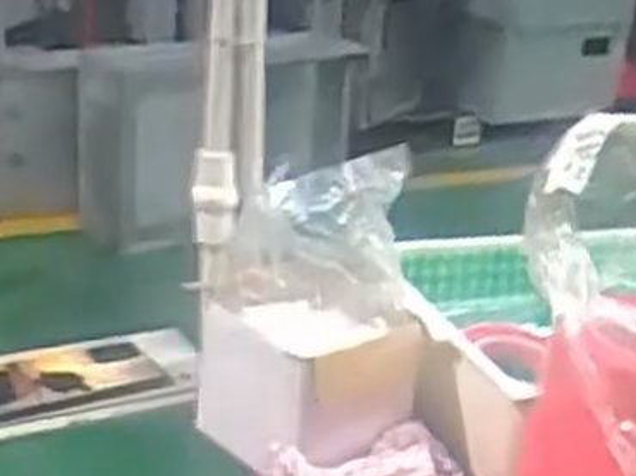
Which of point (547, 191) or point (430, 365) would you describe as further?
point (430, 365)

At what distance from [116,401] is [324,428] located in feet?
0.584

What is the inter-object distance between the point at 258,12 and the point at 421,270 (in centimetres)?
28.1

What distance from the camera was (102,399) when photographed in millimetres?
1057

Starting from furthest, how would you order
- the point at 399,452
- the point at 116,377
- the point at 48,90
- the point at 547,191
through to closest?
the point at 48,90, the point at 116,377, the point at 399,452, the point at 547,191

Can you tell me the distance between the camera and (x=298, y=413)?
1.014 m

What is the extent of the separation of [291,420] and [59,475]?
0.601 feet

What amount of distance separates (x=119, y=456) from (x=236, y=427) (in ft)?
0.339

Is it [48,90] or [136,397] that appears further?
[48,90]

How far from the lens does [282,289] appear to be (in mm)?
1052

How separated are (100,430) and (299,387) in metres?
0.165

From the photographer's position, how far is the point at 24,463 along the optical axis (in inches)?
39.42

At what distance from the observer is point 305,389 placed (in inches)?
39.71

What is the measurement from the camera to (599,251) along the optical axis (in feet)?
2.687

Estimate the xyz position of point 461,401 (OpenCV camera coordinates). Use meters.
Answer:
(0.114, 0.129, 1.010)

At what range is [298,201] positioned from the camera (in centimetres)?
96.5

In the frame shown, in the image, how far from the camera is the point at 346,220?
0.988m

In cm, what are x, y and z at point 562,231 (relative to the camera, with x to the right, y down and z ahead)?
(14.4, -0.4, 75.1)

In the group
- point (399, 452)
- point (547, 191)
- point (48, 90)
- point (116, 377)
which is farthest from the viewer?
point (48, 90)

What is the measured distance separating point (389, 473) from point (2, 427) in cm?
30.9

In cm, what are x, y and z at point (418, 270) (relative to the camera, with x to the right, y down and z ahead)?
(9.2, 3.0, 116.9)

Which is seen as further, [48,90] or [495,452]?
[48,90]

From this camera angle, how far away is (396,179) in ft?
3.499
